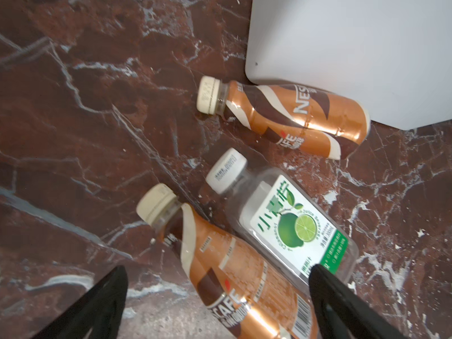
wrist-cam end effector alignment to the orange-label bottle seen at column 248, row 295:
right 2.2 centimeters; down 4.6 centimeters
